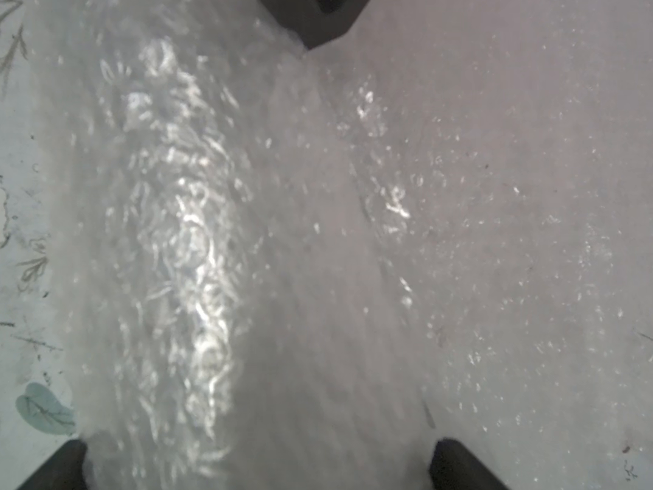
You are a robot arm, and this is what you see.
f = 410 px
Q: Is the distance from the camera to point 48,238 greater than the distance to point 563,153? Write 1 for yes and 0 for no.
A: 0
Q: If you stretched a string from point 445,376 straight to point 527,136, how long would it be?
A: 150 millimeters
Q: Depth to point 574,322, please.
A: 270 millimeters
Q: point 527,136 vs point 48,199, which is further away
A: point 527,136
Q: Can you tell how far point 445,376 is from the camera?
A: 209 millimeters
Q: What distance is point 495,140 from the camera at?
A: 253 millimeters
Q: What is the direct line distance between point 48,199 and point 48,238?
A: 12 millimeters
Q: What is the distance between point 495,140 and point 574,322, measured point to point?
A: 112 millimeters
